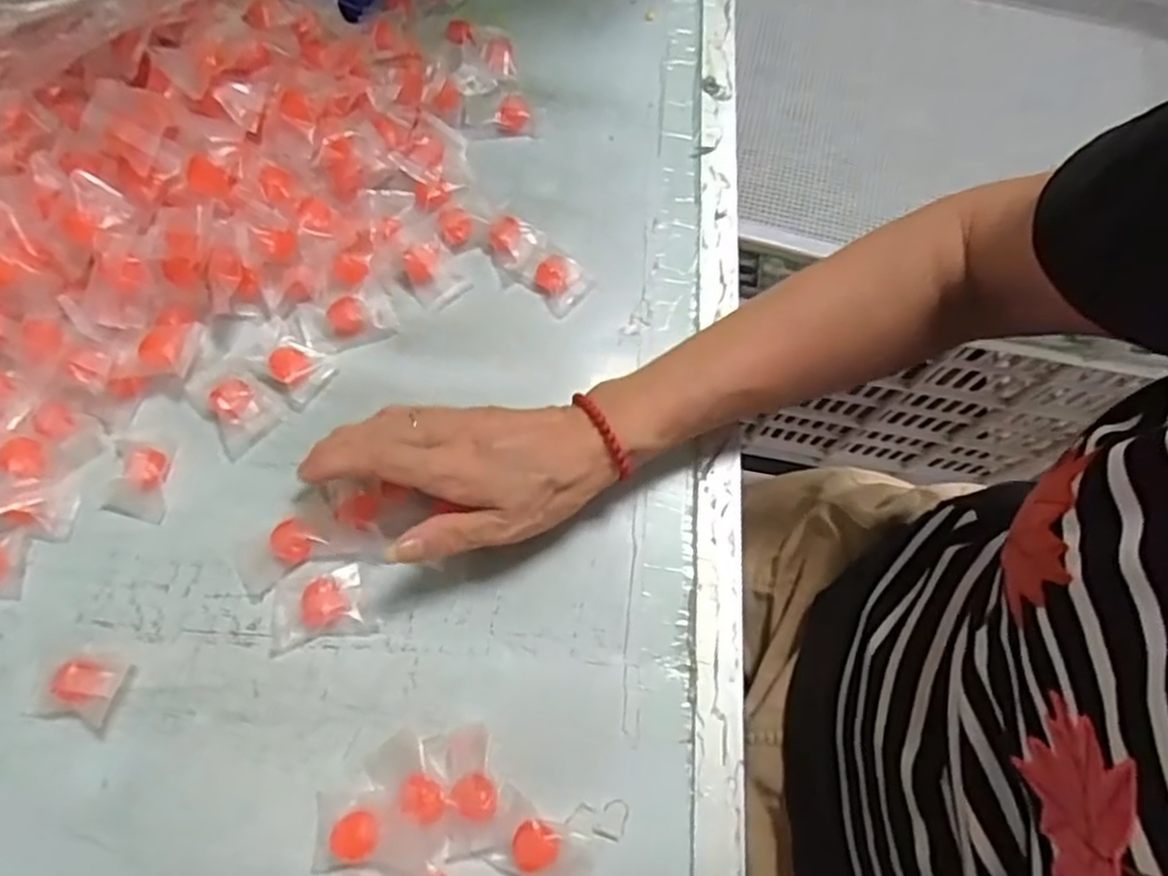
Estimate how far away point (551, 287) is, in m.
0.427
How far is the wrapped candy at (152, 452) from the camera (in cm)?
38.9
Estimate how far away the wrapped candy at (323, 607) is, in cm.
36.3
